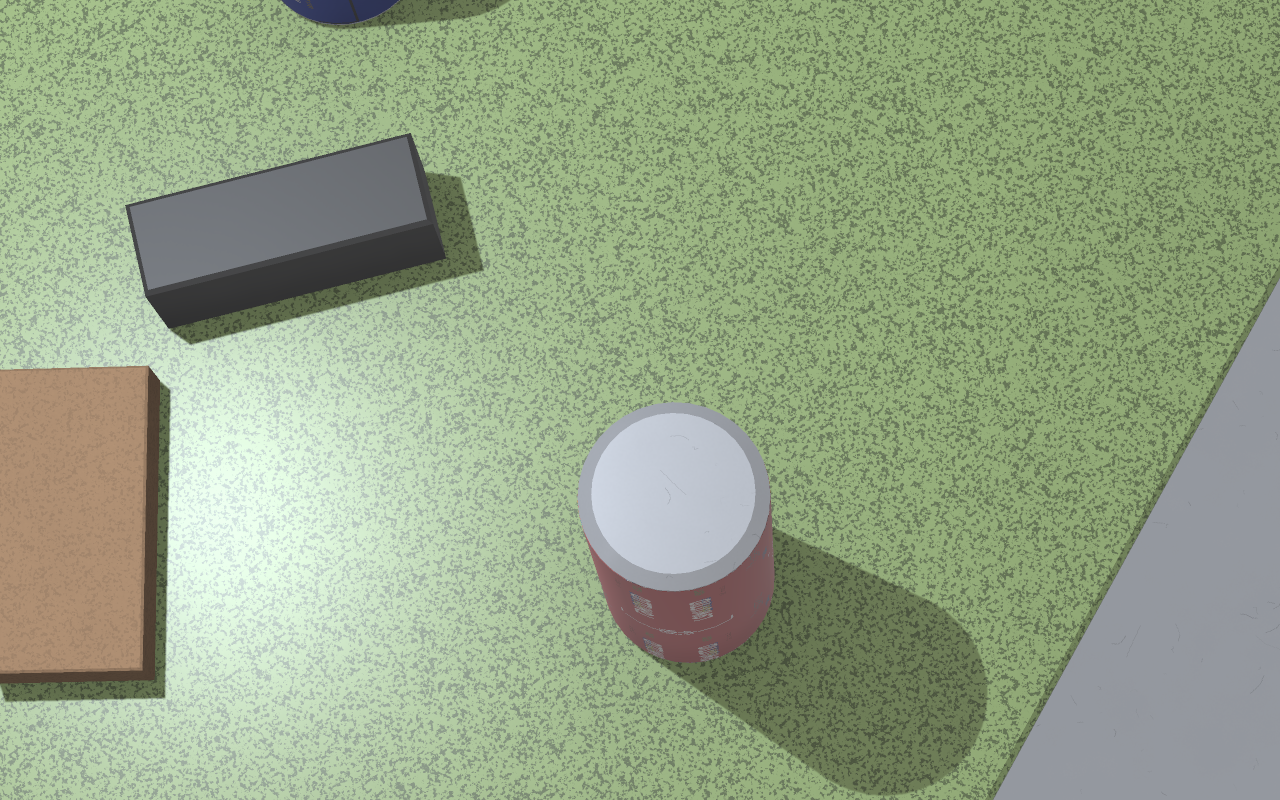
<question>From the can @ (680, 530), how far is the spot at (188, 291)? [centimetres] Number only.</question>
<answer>20.8</answer>
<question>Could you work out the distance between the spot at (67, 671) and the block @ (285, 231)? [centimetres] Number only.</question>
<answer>15.1</answer>
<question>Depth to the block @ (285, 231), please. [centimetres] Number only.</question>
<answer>103.6</answer>
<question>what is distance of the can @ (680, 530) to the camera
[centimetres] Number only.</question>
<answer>91.5</answer>
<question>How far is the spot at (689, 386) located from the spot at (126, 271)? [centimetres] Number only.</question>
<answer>18.6</answer>
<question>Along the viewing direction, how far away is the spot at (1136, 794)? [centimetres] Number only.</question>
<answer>165.3</answer>
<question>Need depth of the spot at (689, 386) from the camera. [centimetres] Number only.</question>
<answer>106.2</answer>
